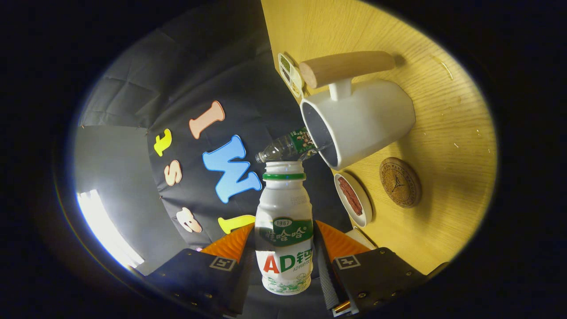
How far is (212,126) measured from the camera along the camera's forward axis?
0.759 m

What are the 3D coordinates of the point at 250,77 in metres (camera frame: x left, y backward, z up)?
(0.239, -0.728, 0.625)

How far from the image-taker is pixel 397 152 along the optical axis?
14.5cm

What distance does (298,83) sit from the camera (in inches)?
14.43

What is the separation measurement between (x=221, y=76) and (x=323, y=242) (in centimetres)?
111.0

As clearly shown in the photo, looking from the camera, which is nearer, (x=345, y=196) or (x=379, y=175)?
(x=379, y=175)

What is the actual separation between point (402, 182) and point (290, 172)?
0.521 feet

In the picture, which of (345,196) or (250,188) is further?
(250,188)

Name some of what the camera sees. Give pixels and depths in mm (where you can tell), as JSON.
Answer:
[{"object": "round cork coaster", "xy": [399, 182], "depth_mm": 157}, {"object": "white cup", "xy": [359, 122], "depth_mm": 93}, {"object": "small white dish", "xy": [353, 199]}, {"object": "wooden handle", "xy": [346, 67]}, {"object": "small white bottle", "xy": [284, 231], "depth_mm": 100}, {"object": "small labelled packet", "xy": [290, 74], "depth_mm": 374}]

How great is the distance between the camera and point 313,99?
0.100 meters

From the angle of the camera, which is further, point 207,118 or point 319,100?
point 207,118

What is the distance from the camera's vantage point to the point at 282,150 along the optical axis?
1.181 feet

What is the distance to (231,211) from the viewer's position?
75.8cm

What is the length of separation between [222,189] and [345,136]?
0.807 meters

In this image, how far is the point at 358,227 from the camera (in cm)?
46.8

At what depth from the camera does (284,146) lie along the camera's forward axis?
356 mm

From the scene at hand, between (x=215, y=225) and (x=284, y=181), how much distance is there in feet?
2.989

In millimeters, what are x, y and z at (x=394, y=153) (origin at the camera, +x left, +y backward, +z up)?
(-139, -153, 17)
